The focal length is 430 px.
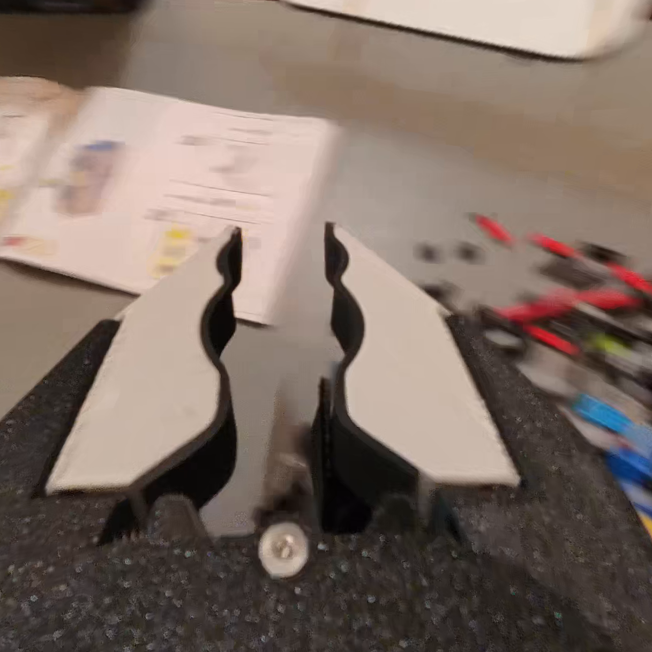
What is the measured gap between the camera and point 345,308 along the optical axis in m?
0.105

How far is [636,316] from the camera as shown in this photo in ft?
0.643

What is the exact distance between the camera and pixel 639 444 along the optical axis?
0.177 metres

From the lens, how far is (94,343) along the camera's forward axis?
8.4 cm

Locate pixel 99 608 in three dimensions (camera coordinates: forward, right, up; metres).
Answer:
(0.049, -0.025, -0.030)

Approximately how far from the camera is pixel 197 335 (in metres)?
0.088

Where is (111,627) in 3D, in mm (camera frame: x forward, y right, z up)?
(48, -23, -31)

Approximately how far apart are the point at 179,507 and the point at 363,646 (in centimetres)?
2.8

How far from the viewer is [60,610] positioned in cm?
4.8

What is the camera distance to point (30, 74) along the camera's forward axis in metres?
0.294

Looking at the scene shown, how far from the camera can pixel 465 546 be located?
0.062 m

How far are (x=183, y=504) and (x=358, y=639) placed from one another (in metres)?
0.027

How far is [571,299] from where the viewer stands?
0.198 metres

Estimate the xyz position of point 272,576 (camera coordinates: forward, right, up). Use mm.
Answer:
(54, -7, -29)
